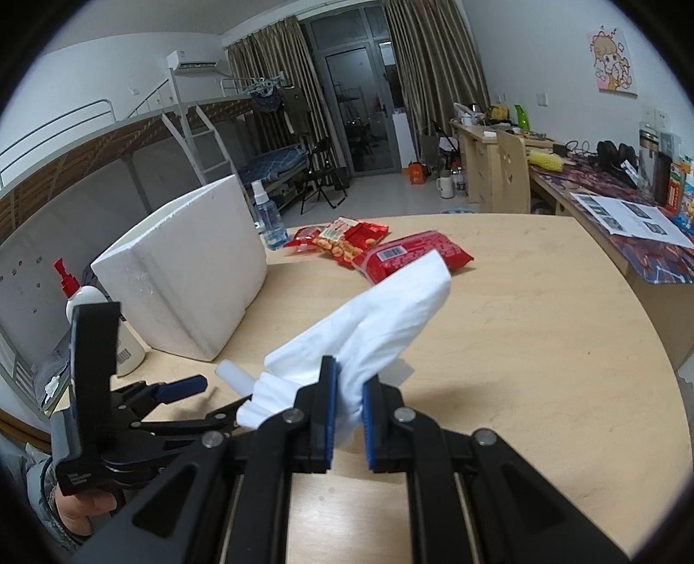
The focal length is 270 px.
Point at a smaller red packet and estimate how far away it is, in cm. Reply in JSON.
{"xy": [389, 257], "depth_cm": 29.0}
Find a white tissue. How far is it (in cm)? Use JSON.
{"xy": [367, 333], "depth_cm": 10.7}
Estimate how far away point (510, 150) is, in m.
0.624
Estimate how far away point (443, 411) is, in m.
0.178
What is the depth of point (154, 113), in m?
1.129
